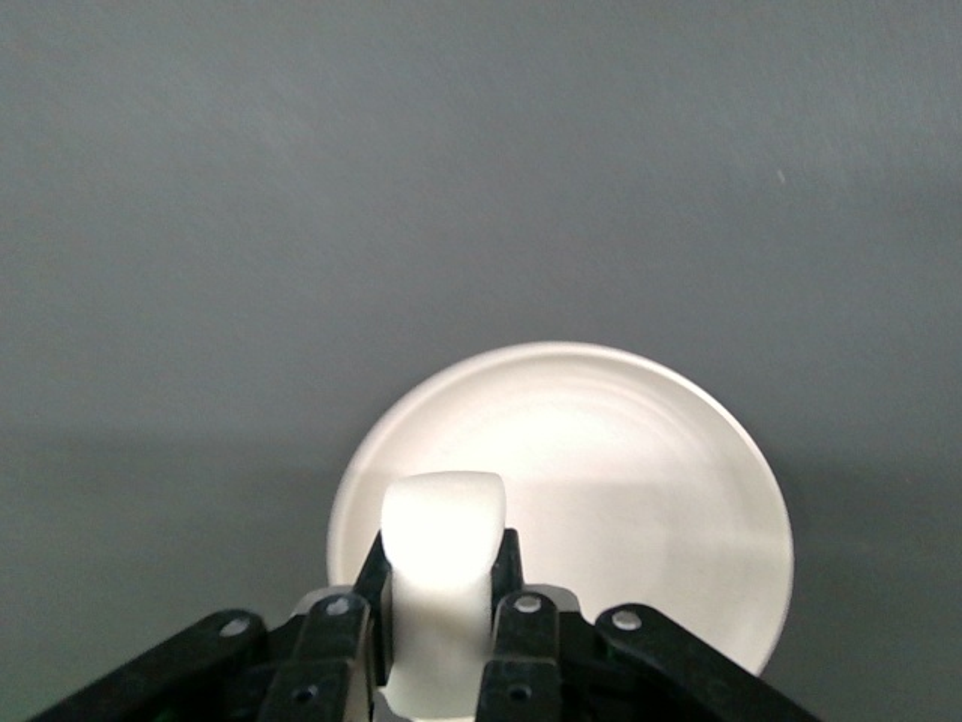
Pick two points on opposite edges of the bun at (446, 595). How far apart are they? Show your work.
Real span ≈ 2.4 cm
Edge pixels: (391, 595), (492, 595)
Span in pixels = 492 - 391 = 101 px
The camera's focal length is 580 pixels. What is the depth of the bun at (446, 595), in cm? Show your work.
Depth = focal length · real span / span in pixels = 580 · 2.4 / 101 = 13.8 cm
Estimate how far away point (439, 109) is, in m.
0.25
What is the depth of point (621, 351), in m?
0.26
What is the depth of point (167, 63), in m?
0.26
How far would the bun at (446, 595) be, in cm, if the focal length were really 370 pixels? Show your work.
Depth = focal length · real span / span in pixels = 370 · 2.4 / 101 = 8.8 cm
